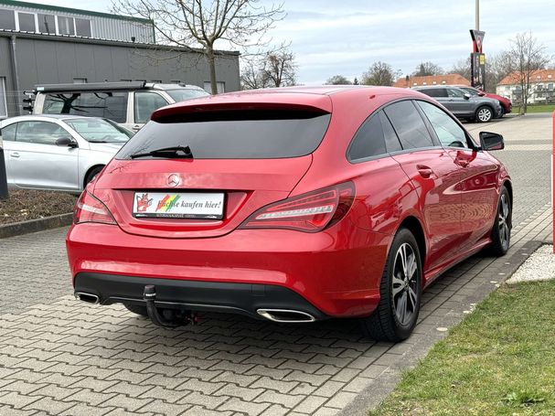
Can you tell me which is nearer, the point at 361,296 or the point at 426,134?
the point at 361,296

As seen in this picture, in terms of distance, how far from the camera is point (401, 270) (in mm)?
4527

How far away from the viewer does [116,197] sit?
14.1 ft

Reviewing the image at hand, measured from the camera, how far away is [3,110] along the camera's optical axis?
2577 cm

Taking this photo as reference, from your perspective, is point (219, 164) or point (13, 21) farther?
point (13, 21)

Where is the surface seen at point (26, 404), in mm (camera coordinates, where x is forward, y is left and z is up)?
(3770, 1330, -1043)

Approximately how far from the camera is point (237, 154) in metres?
4.13

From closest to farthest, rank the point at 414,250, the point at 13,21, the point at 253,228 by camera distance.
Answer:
the point at 253,228 < the point at 414,250 < the point at 13,21

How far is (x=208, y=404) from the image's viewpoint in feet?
12.0

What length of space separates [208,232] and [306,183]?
613mm

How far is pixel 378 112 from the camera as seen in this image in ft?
15.6

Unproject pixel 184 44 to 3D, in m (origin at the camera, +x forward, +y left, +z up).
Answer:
(21.11, 2.77, 4.86)

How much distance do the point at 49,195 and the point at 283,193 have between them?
7.81 metres

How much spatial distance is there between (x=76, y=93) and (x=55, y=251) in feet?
27.2

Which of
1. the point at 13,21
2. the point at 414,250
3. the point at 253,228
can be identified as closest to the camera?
the point at 253,228

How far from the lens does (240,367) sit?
4203mm

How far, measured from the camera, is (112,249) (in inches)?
163

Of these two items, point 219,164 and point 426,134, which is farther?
point 426,134

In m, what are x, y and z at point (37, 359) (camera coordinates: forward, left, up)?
(4.50, 1.52, -0.96)

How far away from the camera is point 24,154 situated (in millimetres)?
11719

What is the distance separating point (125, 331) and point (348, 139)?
2131 mm

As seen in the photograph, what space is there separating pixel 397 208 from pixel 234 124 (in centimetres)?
112

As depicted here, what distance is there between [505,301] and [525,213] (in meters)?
4.63
